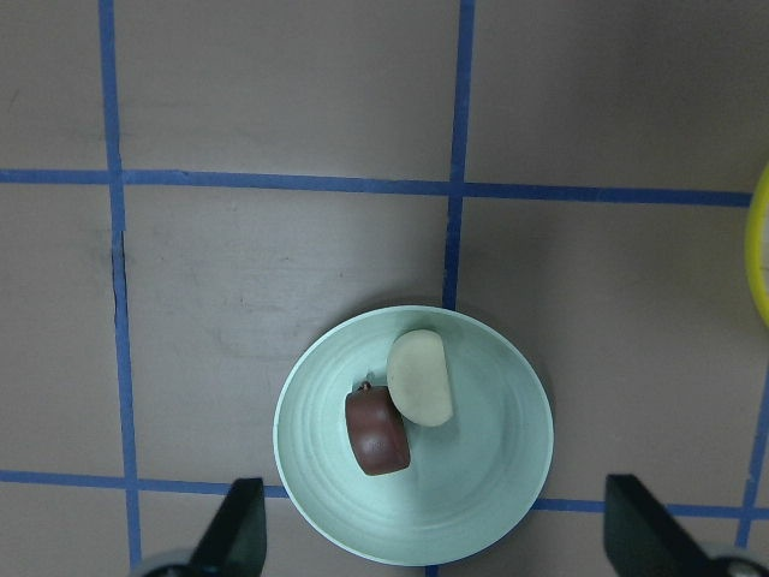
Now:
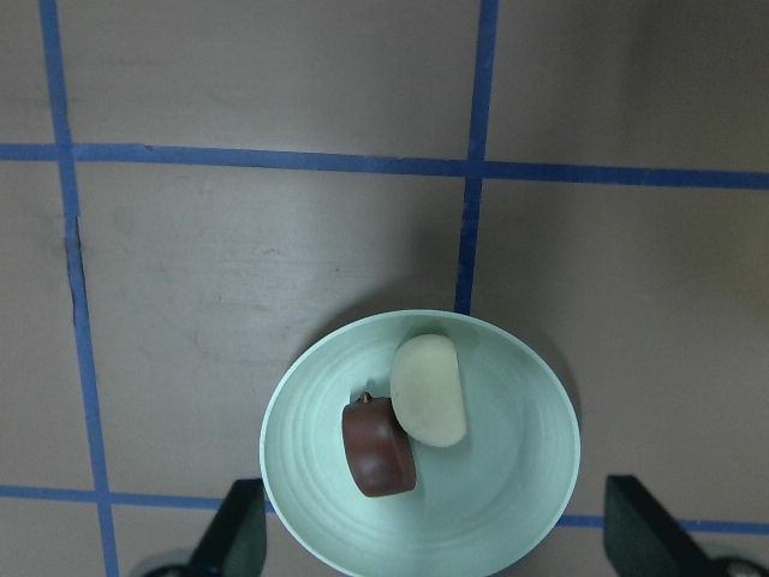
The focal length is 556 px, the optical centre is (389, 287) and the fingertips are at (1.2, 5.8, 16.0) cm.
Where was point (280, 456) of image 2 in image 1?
[291, 441]
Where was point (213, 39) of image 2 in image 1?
[241, 87]
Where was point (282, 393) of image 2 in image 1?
[294, 380]
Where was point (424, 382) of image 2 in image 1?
[415, 368]
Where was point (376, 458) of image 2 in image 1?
[375, 440]
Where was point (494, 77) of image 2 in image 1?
[470, 114]
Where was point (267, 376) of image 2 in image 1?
[280, 369]
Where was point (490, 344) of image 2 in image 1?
[473, 338]
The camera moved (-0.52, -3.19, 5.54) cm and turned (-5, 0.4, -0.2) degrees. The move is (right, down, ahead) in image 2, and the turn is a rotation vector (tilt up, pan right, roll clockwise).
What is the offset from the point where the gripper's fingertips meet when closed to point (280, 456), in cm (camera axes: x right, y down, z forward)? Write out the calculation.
Match in image 1: (291, 441)
Lens distortion: small
Corrected for the turn = (291, 441) rotated by (5, -0.4, 0.2) degrees = (289, 390)
Parallax in y = 390 - 456 = -66 px
Pixels from centre = 390 - 287 = 103 px
Depth = (focal length · move down - pixels from centre · move ahead) / parallax = (556 · (-3.19) - 103 · 5.54) / (-66) = (-1773.64 - 570.62) / (-66) = -2344.26 / (-66) = 35.5 cm
Right of the camera = (x - centre x) · depth / focal length = (280 - 389) · 35.5 / 556 = -7.0 cm
Down from the camera = (y - centre y) · depth / focal length = (456 - 287) · 35.5 / 556 = 10.8 cm
From the fingertips = (right, down, depth) - fingertips = (-7.0, 10.8, 35.5) - (1.2, 5.8, 16.0) = (-8.2, 5.0, 19.5) cm
Would closing now pinch that exact spot? no
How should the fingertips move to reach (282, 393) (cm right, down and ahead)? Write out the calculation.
Match in image 1: (294, 380)
Lens distortion: small
Corrected for the turn = (294, 380) rotated by (5, -0.4, 0.2) degrees = (291, 330)
Parallax in y = 330 - 393 = -63 px
Pixels from centre = 330 - 287 = 43 px
Depth = (focal length · move down - pixels from centre · move ahead) / parallax = (556 · (-3.19) - 43 · 5.54) / (-63) = (-1773.64 - 238.22) / (-63) = -2011.86 / (-63) = 31.9 cm
Right of the camera = (x - centre x) · depth / focal length = (282 - 389) · 31.9 / 556 = -6.1 cm
Down from the camera = (y - centre y) · depth / focal length = (393 - 287) · 31.9 / 556 = 6.1 cm
From the fingertips = (right, down, depth) - fingertips = (-6.1, 6.1, 31.9) - (1.2, 5.8, 16.0) = (-7.3, 0.3, 15.9) cm
Would closing now pinch that exact spot? no
